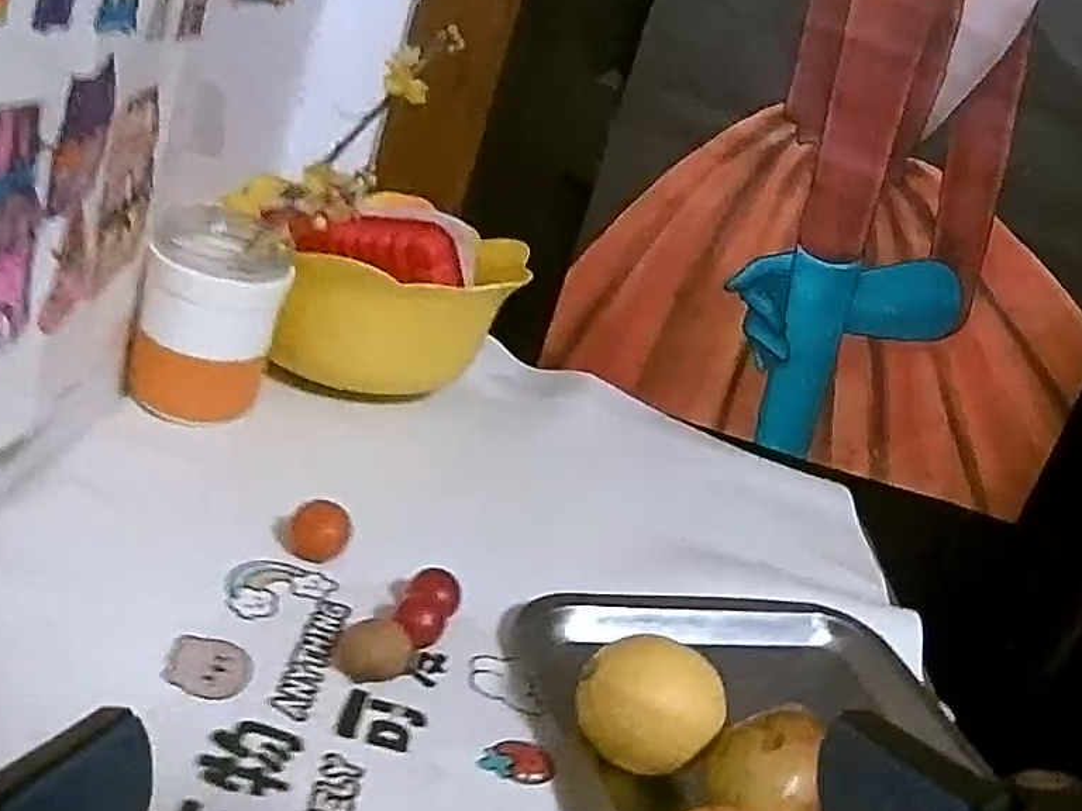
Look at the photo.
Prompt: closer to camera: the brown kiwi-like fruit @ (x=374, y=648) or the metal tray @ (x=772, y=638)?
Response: brown kiwi-like fruit

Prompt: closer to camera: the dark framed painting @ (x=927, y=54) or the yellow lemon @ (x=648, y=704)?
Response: yellow lemon

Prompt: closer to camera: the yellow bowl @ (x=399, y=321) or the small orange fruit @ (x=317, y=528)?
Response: small orange fruit

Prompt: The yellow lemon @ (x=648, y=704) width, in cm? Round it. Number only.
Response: 6

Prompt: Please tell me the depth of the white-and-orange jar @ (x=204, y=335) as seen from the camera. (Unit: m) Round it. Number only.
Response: 0.55

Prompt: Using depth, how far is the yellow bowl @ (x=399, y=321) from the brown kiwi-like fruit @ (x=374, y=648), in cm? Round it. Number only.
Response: 26

